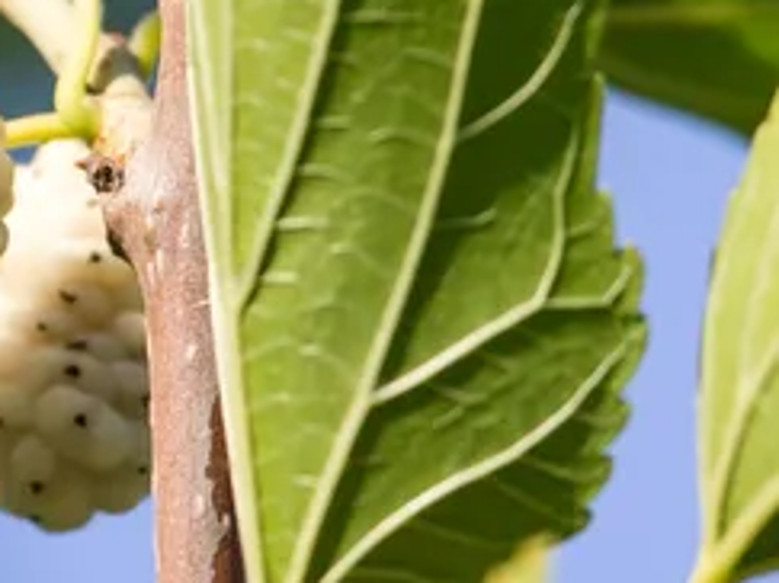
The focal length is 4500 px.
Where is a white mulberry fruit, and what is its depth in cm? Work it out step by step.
Pixel: (56, 360)
Edge pixels: (56, 142), (56, 530)
Size in pixels = 530 - 142 = 388 px
Actual size ≈ 2.0 cm
Distance = focal length · actual size / size in pixels = 4500 · 2.0 / 388 = 23.2 cm
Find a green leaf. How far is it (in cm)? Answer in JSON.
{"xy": [389, 126], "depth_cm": 19.9}
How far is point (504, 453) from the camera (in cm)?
20.3
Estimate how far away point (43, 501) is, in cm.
23.4
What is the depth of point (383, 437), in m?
0.202
